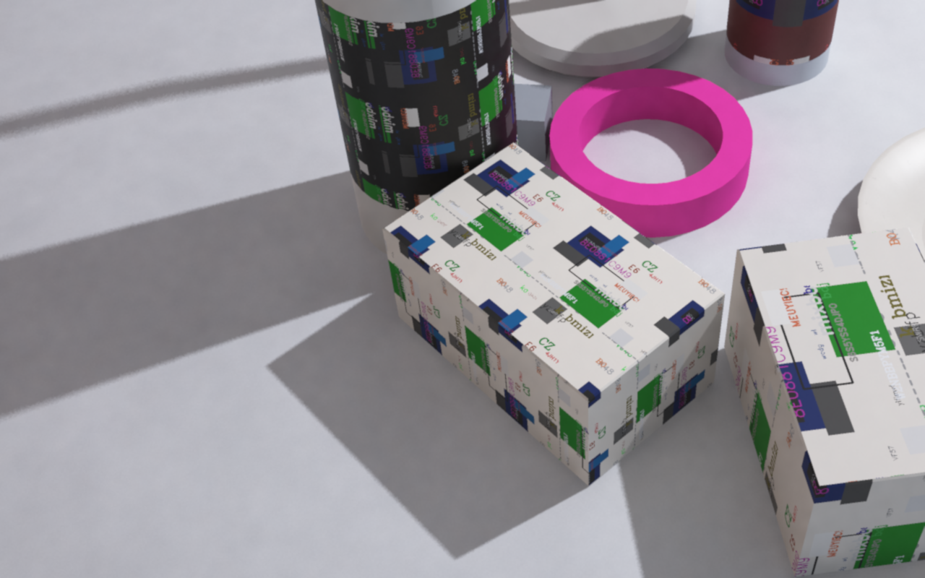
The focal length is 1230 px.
**Question:** Any idea how far the surface at [437, 225] is from the surface at [525, 282]? Report lengths in cm.
**Answer:** Just about 5.5 cm.

**Question:** Need depth of the surface at [561, 280] from the camera. Report lengths in cm.
**Answer:** Approximately 53.8 cm.

**Question:** farther from camera: the surface at [525, 282] or the surface at [654, 231]?
**Answer:** The surface at [654, 231] is further away.

**Question:** Estimate the distance between the camera and the box at [836, 393]. Report lengths in cm.
**Answer:** That's 48.2 cm.

**Question:** Could you estimate how far the surface at [371, 75] is from the camera? Report lengths in cm.
**Answer:** Depth: 54.7 cm.

**Question:** Depth of the surface at [437, 225] from the viewer? Report lengths in cm.
**Answer:** 56.6 cm or so.

**Question:** What's the distance to the surface at [342, 19] from the camera position? Report lengths in cm.
**Answer:** I'd estimate 53.1 cm.

